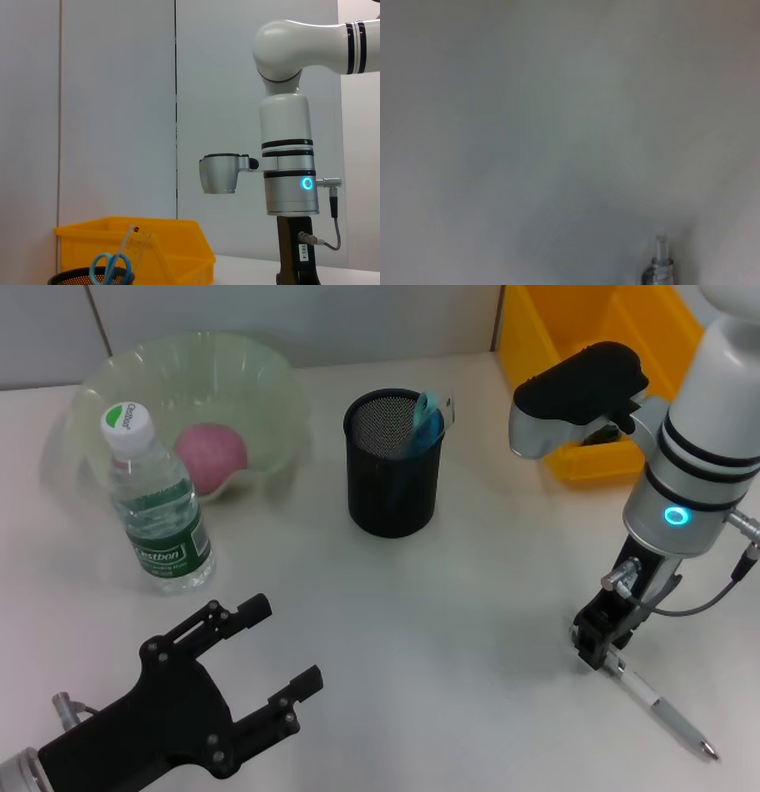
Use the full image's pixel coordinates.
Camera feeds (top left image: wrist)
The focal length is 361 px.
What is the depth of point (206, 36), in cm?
92.3
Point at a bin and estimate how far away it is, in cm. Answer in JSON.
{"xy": [172, 250], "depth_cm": 62.3}
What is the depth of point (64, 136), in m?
0.596
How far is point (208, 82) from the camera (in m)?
0.916
